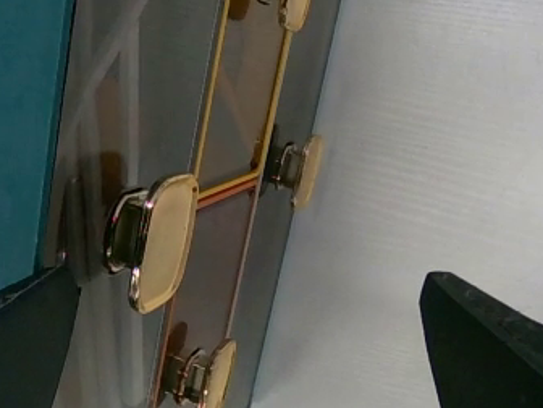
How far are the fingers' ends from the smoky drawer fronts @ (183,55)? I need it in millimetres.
71mm
